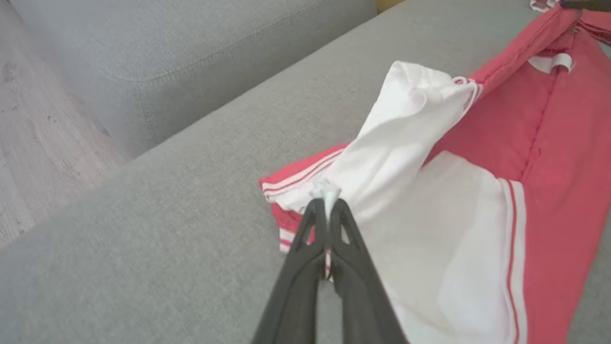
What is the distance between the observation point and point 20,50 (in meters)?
1.074

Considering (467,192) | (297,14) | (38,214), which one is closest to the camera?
(467,192)

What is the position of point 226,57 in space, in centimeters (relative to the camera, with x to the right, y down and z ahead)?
(-11.6, -17.0, 43.7)

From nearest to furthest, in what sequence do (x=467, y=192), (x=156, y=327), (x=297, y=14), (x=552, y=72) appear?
(x=156, y=327)
(x=467, y=192)
(x=552, y=72)
(x=297, y=14)

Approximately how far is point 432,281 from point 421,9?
39.7cm

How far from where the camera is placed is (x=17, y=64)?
3.343 feet

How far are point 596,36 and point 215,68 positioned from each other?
1.750 ft

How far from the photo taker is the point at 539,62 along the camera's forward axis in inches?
11.97

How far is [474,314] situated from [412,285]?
0.039 m

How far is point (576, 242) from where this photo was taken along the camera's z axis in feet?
0.597

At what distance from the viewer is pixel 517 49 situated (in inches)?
9.07

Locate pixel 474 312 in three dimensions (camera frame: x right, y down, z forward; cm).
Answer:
(10.2, 8.4, 15.9)

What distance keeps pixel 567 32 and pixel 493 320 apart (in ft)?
1.152

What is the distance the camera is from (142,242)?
0.702 feet

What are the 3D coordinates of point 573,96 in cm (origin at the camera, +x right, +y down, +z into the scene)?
(27.4, -7.8, 26.7)

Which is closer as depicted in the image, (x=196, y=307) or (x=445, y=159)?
(x=196, y=307)

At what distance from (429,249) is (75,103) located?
1.064 m

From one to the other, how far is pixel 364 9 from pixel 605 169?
1.681ft

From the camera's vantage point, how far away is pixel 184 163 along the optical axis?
0.856 feet

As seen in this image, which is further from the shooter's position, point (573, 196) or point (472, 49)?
point (472, 49)

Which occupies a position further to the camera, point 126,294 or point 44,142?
point 44,142

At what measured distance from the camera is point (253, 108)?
302mm

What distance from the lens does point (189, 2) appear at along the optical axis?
0.463 metres
